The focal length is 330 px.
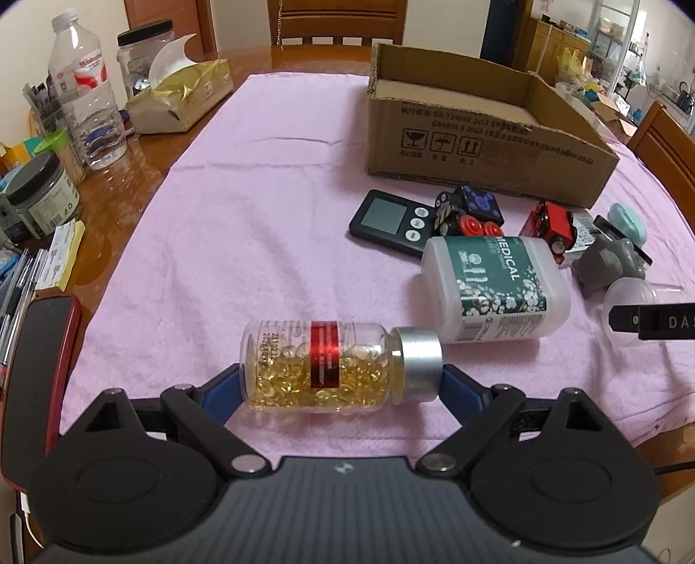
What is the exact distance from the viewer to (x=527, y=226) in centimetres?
21.6

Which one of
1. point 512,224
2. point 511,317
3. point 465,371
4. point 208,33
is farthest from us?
point 208,33

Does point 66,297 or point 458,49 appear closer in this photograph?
point 66,297

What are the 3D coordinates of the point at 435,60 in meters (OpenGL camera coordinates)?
(0.131, 0.328, -0.360)

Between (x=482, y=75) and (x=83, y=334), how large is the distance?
22.07 inches

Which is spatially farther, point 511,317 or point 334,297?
point 334,297

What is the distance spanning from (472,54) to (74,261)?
232.6 cm

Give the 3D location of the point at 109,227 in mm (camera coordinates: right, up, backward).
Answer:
(-221, 61, -242)

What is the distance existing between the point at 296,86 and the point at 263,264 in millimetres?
327

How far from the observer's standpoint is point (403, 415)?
16.5cm

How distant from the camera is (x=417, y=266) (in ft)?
0.725

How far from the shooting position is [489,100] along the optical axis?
387 mm

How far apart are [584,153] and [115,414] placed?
0.358 metres

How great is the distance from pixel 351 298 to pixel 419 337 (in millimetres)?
75

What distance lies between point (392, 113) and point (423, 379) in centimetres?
19.5

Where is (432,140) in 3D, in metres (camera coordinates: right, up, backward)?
(0.073, 0.123, -0.237)

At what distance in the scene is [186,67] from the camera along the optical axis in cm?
32.2

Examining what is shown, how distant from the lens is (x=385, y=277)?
215 millimetres

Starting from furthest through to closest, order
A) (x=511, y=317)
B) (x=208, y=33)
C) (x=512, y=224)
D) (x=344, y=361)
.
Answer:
(x=208, y=33) > (x=512, y=224) > (x=511, y=317) > (x=344, y=361)

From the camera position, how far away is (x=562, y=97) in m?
0.289

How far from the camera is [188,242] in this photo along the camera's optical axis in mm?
229

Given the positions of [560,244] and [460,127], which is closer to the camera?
[560,244]

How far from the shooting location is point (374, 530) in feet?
0.137
